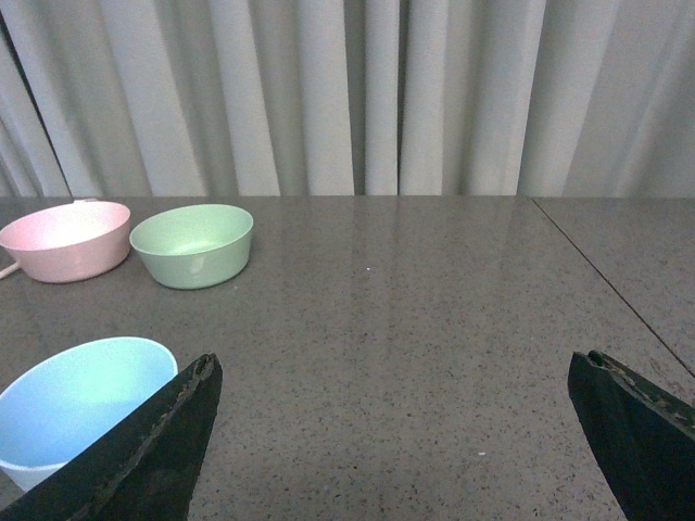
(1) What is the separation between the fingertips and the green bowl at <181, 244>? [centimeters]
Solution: Roughly 42.6 cm.
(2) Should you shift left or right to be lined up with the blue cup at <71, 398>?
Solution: Pretty sure it's left.
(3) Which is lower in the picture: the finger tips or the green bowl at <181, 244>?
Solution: In the picture, the finger tips appear lower than the green bowl at <181, 244>.
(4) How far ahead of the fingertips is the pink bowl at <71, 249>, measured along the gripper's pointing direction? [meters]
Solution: Around 0.279 m forward.
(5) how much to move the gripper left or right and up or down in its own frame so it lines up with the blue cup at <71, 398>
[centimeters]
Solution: Move the gripper 15.3 cm left and 10.3 cm down.
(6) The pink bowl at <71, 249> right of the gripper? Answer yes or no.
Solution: no
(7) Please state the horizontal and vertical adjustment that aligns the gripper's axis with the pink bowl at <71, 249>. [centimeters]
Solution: It's 26.9 cm left and 11.8 cm down.
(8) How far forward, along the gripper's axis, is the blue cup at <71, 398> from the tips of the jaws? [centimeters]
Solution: Around 8.3 cm forward.
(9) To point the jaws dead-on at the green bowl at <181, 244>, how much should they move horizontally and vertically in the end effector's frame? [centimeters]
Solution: Go 19.3 cm left and 15.0 cm down.
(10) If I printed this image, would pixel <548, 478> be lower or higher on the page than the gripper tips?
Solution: Pixel <548, 478> is lower in the image.
